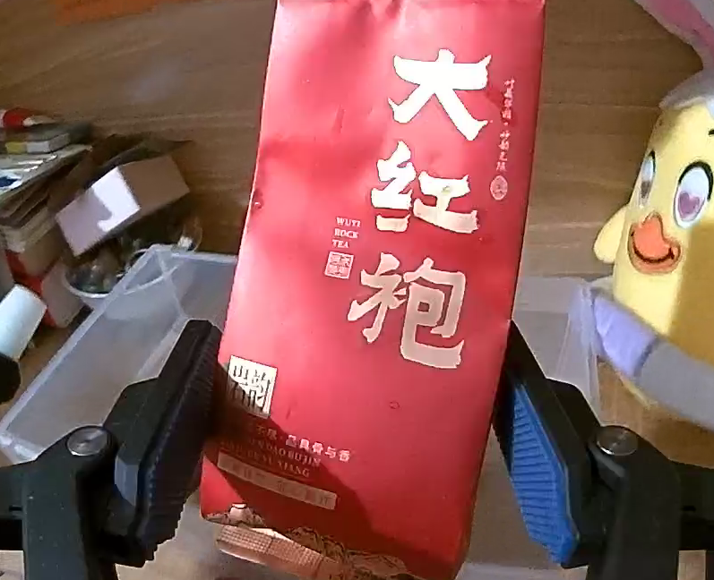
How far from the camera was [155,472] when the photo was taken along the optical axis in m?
0.077

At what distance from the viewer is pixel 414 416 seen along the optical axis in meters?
0.095

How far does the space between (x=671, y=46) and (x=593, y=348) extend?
189mm

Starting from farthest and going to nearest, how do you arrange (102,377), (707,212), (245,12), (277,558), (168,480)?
(245,12) → (102,377) → (707,212) → (277,558) → (168,480)

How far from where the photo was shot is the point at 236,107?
358 millimetres

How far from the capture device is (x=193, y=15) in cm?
32.0

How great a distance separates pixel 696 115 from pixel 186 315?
329mm

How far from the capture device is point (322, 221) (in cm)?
10.1

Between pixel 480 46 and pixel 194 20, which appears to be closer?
pixel 480 46

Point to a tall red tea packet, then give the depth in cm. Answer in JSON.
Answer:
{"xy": [393, 231], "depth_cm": 9.8}

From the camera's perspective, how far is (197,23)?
0.324 metres

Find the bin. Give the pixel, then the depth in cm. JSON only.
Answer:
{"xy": [71, 392], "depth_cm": 26.4}

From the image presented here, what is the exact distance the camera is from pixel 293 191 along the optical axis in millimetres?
103

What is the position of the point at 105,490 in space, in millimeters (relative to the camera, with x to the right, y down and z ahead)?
(-37, 32, 74)

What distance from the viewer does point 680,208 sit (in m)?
0.220

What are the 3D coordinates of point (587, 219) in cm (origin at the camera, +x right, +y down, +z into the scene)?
(15.8, -4.4, 35.5)

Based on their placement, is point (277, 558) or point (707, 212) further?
point (707, 212)

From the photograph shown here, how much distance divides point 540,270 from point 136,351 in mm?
280
